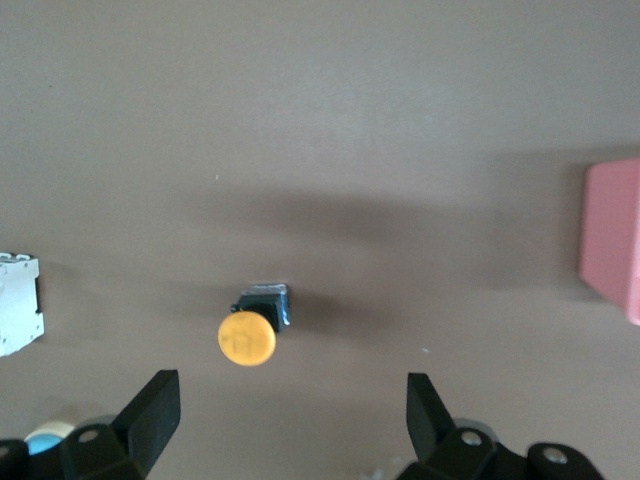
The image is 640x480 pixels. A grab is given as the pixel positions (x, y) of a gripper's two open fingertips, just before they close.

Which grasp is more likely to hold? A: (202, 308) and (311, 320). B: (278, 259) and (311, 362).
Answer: A

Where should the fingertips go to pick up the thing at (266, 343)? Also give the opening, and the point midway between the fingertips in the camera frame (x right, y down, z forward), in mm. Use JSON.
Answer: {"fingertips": [[220, 301], [291, 342]], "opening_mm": 61, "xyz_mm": [-49, 60, 288]}

